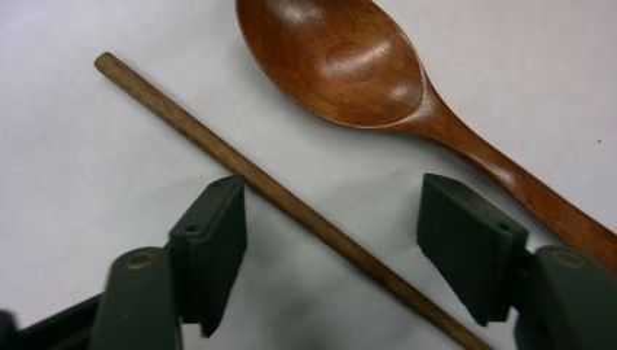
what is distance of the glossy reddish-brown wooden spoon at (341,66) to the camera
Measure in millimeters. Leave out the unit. 105
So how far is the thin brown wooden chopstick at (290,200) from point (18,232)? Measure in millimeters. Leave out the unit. 89
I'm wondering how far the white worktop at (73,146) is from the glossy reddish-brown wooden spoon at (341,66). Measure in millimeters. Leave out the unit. 94
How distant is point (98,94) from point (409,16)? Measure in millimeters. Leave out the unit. 112
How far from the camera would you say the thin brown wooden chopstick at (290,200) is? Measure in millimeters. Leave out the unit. 103
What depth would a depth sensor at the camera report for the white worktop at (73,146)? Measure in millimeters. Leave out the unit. 105
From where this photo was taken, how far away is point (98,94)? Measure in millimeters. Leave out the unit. 107
